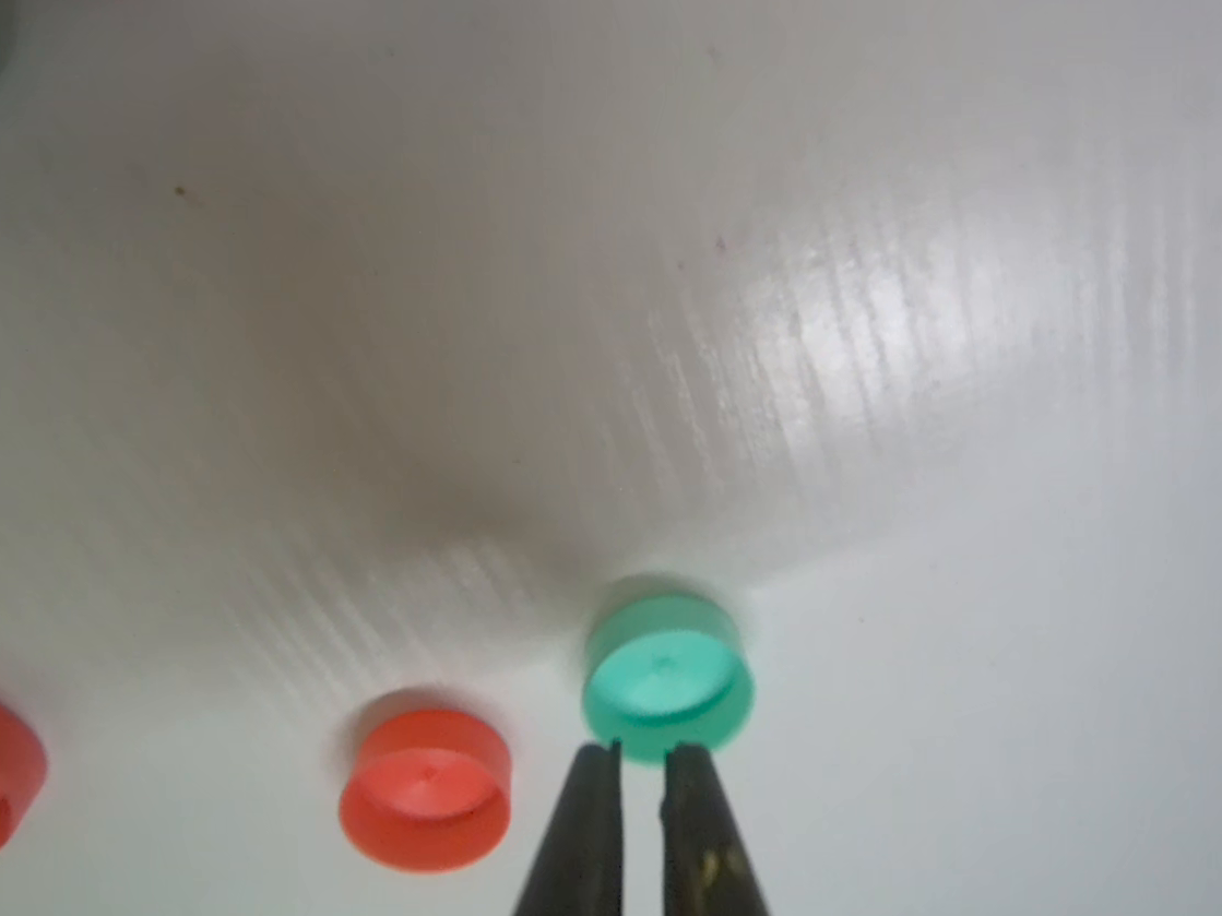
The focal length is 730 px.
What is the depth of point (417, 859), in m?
0.121
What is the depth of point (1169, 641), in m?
0.124
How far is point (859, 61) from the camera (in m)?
0.084
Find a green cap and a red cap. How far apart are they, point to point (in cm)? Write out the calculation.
Green cap: pixel (666, 680), depth: about 11.3 cm
Red cap: pixel (425, 789), depth: about 12.1 cm
Offset across the image: about 4.5 cm
Depth offset = 12.1 - 11.3 = 0.8 cm
Distance = sqrt(offset across the image^2 + depth offset^2) = sqrt(4.5^2 + 0.8^2) = 4.6 cm
